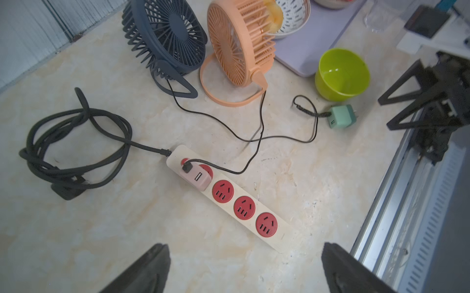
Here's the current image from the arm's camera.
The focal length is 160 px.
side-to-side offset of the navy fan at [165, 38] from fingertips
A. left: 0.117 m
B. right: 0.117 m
A
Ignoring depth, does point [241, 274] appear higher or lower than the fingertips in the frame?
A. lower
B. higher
A
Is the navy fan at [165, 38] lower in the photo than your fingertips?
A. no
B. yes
A
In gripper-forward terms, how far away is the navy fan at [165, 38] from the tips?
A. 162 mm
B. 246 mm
B
